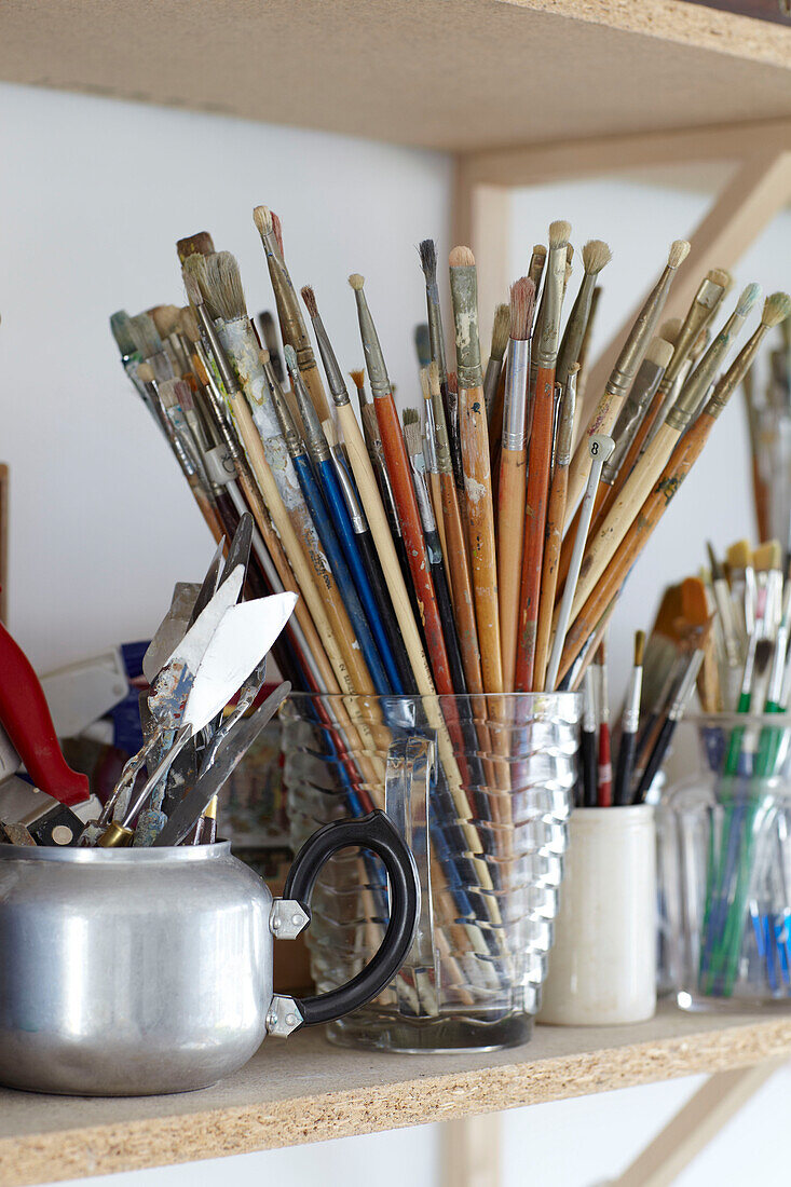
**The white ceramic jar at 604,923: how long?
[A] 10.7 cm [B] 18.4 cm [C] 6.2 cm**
[A] 10.7 cm

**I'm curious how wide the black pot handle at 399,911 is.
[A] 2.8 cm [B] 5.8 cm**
[B] 5.8 cm

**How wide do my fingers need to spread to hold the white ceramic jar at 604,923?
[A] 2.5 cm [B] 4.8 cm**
[B] 4.8 cm

